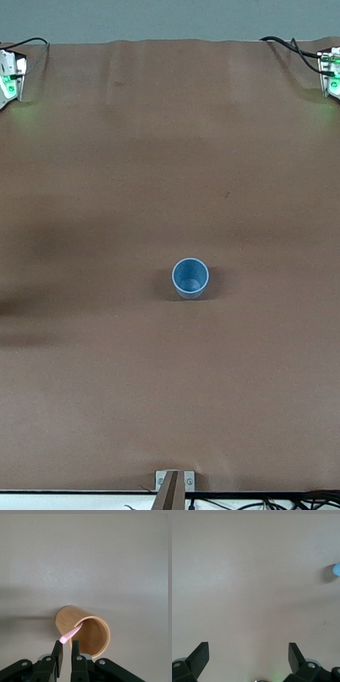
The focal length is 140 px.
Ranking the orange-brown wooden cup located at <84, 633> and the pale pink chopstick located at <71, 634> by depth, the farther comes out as the orange-brown wooden cup.
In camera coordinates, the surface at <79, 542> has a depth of 34 cm.
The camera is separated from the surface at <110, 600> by 39 cm.
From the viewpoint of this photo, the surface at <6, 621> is 30 cm away.
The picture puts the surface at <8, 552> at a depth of 29 cm.
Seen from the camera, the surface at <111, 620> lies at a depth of 40 cm.
